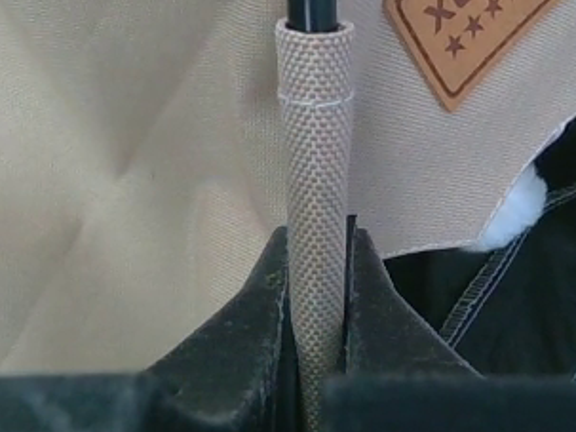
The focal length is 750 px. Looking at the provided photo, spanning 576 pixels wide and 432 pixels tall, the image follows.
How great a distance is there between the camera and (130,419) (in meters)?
0.037

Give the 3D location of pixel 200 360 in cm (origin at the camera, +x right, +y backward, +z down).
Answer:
(-1.0, -8.8, 1.6)

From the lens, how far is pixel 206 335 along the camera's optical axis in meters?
0.096

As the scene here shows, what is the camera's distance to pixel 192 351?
91 mm

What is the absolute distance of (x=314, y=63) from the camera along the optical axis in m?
0.091

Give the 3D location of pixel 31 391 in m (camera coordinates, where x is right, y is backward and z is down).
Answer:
(-0.012, -0.037, 0.008)

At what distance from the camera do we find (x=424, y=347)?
8.9 centimetres

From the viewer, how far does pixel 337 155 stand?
0.097m

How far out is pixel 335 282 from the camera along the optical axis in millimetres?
105

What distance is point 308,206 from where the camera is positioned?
10.0 cm

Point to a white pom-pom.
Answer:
[514,196]

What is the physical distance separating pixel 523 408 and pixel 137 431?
18 mm
